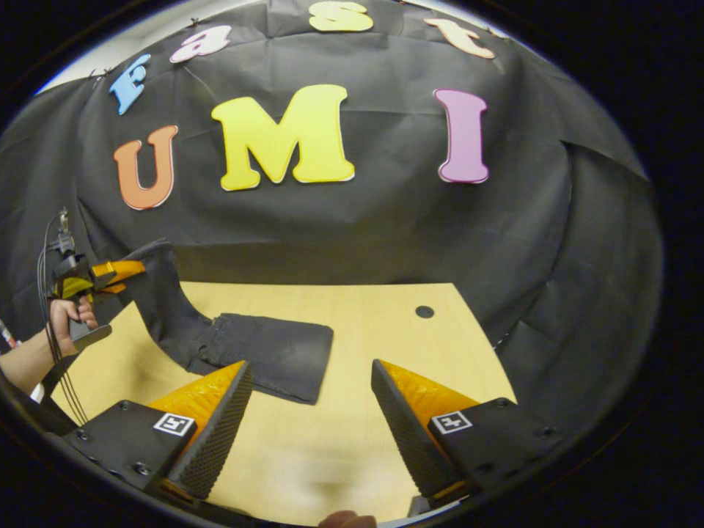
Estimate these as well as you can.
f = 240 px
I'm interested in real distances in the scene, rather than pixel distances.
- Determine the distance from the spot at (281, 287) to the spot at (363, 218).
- 0.348 m
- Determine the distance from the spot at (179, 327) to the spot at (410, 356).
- 0.544 m
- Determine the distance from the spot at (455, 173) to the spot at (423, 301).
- 0.404 m
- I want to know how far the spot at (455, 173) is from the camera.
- 0.527 m
